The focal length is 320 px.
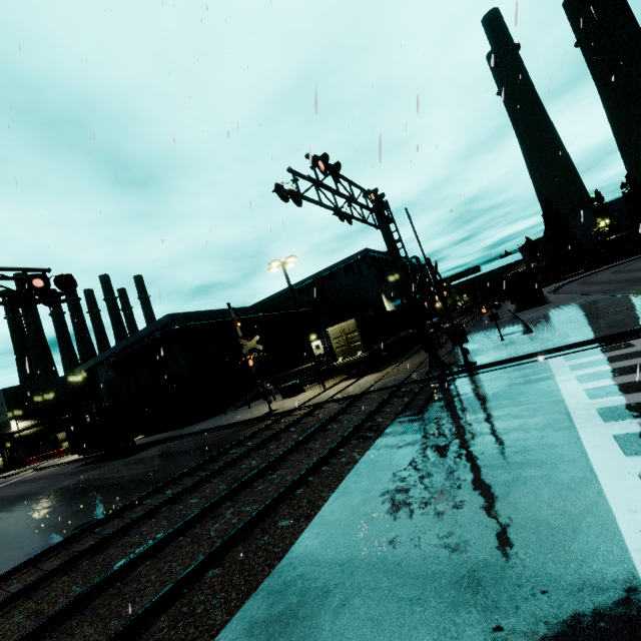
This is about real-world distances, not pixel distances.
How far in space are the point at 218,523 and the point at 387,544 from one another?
4.32m

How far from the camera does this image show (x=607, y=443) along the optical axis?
18.0ft

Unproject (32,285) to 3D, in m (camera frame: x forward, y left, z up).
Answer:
(10.74, 9.65, 1.16)

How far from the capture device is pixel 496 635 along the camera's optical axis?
3.05m

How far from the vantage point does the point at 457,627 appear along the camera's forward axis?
10.7ft

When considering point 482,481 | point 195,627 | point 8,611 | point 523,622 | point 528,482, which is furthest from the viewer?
point 8,611

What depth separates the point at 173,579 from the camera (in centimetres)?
563

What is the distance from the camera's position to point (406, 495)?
237 inches

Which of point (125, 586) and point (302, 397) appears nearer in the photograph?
point (125, 586)

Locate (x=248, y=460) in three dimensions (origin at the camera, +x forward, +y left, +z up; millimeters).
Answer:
(11781, 2632, -5136)

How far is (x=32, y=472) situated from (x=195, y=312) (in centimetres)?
3369

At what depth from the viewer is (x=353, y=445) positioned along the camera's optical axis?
375 inches

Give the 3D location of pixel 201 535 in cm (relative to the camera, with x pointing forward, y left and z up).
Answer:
(699, 259, -468)

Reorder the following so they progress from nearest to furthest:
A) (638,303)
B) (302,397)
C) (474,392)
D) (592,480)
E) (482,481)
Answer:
(592,480) → (482,481) → (474,392) → (638,303) → (302,397)

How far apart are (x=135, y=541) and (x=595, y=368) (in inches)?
525

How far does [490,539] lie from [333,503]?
325 cm

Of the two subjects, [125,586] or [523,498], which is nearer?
[523,498]

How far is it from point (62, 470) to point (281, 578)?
126ft

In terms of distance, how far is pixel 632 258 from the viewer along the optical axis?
183 feet

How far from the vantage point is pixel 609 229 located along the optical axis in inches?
2761

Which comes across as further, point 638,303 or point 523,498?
point 638,303

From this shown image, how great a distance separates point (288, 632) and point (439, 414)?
24.2 ft

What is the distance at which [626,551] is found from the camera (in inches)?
136
